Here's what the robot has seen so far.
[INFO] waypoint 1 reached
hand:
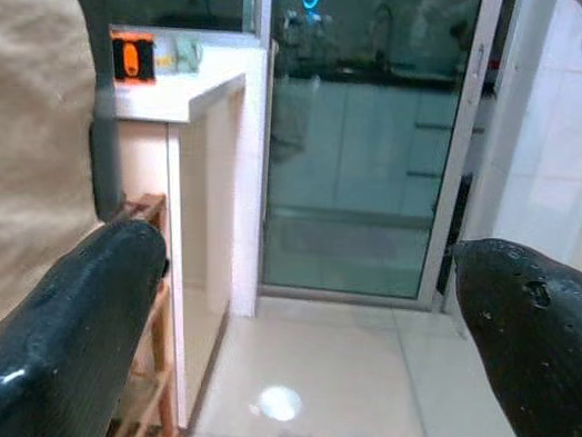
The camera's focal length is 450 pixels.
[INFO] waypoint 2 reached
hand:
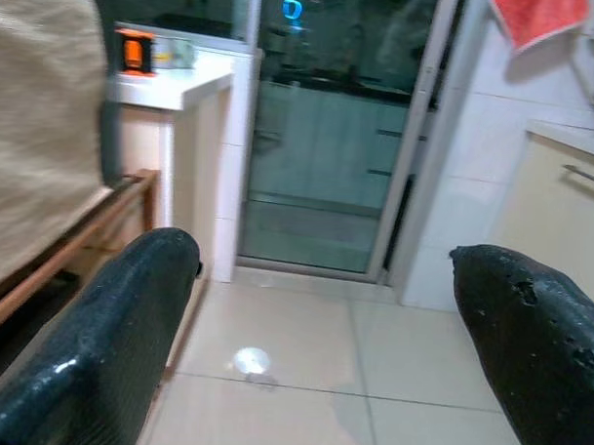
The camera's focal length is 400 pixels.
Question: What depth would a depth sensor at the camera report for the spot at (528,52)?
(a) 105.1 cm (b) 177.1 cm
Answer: a

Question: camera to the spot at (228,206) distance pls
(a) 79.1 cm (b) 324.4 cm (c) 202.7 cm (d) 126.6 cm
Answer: d

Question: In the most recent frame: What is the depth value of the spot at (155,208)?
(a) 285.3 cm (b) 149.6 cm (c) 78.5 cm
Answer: c

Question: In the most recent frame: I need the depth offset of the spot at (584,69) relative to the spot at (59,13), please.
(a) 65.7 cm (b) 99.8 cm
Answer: a

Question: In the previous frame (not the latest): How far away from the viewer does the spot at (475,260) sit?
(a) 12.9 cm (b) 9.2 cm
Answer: b

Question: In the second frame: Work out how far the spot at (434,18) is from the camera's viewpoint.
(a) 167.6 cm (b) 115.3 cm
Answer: b

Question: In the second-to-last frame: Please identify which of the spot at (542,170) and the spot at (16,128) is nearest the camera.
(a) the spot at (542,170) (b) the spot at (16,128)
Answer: b

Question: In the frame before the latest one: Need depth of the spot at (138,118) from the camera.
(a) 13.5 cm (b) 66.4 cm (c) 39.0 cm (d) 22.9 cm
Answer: b

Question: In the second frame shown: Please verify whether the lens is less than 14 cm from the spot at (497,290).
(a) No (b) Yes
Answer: b

